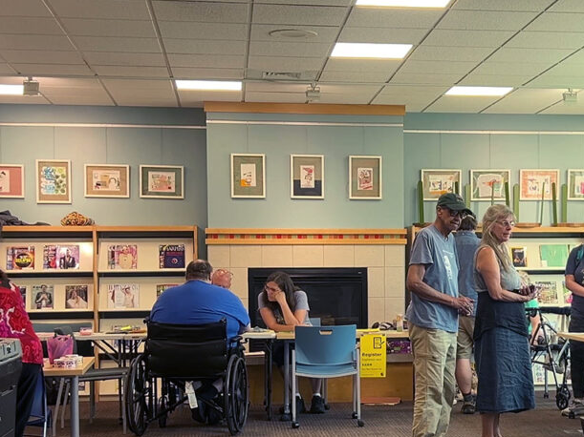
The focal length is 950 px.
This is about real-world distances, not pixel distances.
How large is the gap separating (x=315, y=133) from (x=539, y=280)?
316cm

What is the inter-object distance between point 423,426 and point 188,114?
6272mm

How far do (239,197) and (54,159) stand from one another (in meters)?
2.09

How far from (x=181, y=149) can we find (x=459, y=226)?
5.88 m

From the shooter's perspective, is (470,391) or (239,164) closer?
(470,391)

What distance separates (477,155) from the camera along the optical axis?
11.1m

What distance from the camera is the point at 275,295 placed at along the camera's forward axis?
26.9 feet

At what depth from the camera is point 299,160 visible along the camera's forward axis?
34.5ft

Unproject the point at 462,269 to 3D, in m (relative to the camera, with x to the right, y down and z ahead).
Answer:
(1.06, 0.32, 5.84)

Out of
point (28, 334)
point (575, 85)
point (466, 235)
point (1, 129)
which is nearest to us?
point (28, 334)

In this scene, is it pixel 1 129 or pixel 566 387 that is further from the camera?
pixel 1 129

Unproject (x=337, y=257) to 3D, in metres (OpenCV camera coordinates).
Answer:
(0.52, 0.43, 10.48)

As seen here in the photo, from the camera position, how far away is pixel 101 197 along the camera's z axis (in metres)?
10.9

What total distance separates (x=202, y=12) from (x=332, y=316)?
448 cm

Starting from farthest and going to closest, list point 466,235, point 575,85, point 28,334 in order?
1. point 575,85
2. point 466,235
3. point 28,334

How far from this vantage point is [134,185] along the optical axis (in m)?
11.0

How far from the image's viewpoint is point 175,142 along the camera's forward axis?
36.2 feet

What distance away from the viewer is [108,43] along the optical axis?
781cm

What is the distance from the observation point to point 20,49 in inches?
320

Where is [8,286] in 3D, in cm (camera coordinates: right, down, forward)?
(-136, 34, 484)

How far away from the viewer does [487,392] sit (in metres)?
5.48

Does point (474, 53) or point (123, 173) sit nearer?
point (474, 53)

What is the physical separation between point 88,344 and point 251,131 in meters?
2.89
